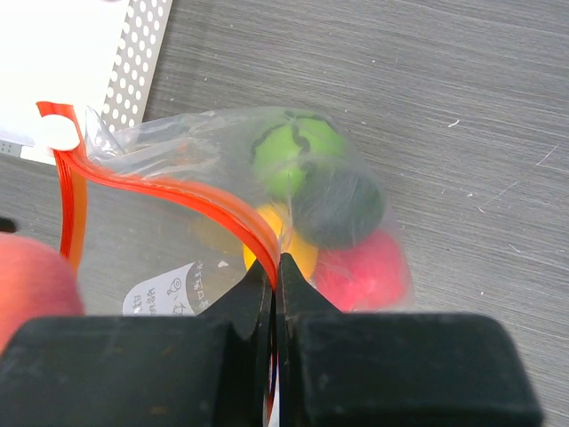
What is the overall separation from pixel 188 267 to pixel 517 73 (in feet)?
1.26

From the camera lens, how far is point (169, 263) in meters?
0.37

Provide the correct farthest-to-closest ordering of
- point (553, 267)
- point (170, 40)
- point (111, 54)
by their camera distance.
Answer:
point (170, 40), point (553, 267), point (111, 54)

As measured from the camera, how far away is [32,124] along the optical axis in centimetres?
38.7

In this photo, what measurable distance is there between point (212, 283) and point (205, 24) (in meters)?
0.28

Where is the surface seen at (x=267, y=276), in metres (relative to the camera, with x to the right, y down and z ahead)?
(-0.004, 0.019, 0.112)

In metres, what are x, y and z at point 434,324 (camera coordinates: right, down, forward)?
(0.015, 0.010, 0.033)

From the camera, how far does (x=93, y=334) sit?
33mm

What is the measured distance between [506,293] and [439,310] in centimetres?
6.5

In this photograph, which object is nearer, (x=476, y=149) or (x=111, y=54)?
(x=111, y=54)

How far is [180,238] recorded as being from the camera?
1.207ft

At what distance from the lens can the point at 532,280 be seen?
333 mm

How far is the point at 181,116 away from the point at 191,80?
0.131ft

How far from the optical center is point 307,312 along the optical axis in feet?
0.27

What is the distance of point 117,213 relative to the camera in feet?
1.23

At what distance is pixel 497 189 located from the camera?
1.110 feet
